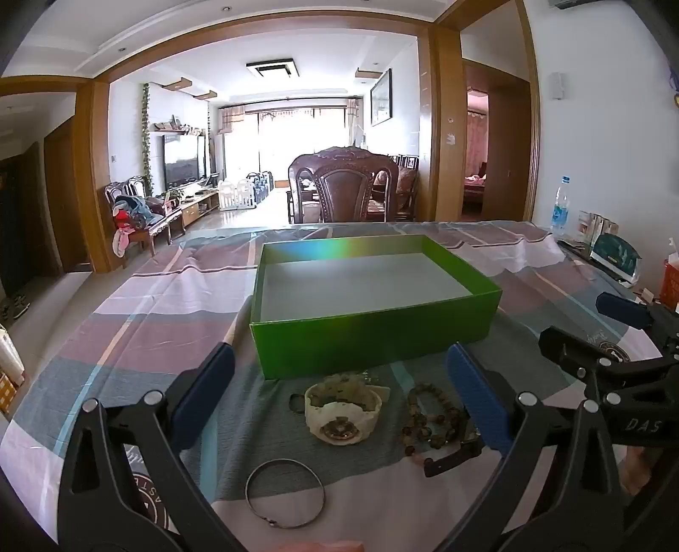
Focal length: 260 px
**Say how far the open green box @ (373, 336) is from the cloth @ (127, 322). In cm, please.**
I get 36.9 centimeters.

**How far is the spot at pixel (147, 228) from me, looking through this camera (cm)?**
Estimated at 225.0 centimeters.

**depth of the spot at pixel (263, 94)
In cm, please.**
Close to 453.4 centimeters.

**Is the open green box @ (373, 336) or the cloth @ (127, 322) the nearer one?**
The open green box is closest.

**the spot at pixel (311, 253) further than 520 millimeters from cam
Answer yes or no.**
No.

